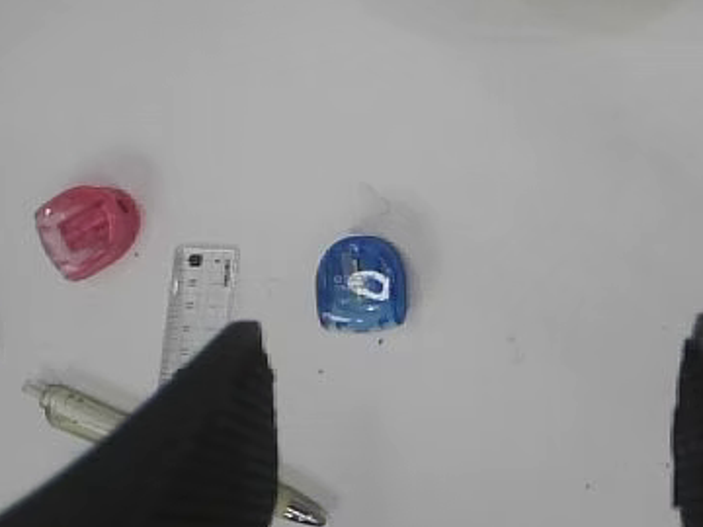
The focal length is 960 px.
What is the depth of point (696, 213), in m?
0.399
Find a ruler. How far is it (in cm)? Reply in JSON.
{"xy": [204, 274], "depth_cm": 43.0}
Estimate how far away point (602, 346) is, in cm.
40.0
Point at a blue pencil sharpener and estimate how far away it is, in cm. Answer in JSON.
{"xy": [360, 287], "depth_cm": 40.1}
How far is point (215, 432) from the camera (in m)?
0.094
